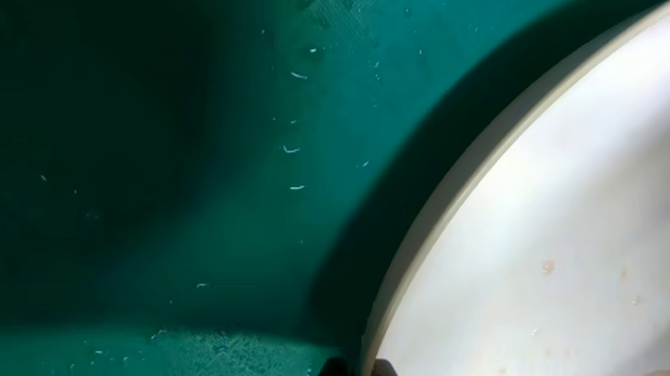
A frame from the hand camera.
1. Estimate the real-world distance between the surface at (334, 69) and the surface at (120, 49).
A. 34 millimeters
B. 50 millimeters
A
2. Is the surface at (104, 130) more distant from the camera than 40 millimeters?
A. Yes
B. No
A
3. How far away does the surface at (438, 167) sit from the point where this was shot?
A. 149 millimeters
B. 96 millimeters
B
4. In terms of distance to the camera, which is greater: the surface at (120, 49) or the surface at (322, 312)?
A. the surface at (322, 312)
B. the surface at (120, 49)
A
